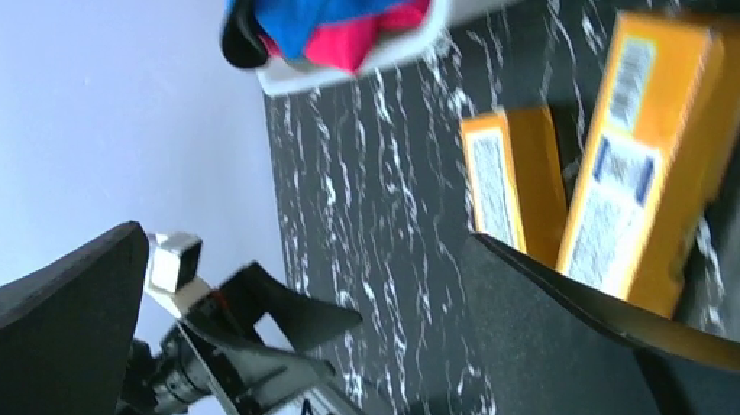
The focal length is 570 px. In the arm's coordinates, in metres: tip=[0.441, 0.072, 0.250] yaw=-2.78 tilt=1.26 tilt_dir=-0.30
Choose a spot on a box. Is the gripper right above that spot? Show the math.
Box: at (681, 74)
Going straight down, the gripper lands: right of the picture
Gap right in the picture ≈ -0.038 m
Gap up in the picture ≈ 0.035 m
Picture right, in the arm's axes = (cos(yaw), sin(yaw)) = (cos(-2.78), sin(-2.78)) = (-0.935, -0.354)
Picture up, in the arm's axes = (-sin(yaw), cos(yaw)) = (0.354, -0.935)
Move = gap right * picture right + gap up * picture up = -0.038 * (-0.935, -0.354) + 0.035 * (0.354, -0.935) = (0.048, -0.019) m
Goal = tip + move = (0.441, 0.072) + (0.048, -0.019) = (0.489, 0.053) m
Distance to move = sqrt(0.048^2 + (-0.019)^2) = 0.052 m
Lined up (within 0.02 m)? 0.052 >= 0.02, so no
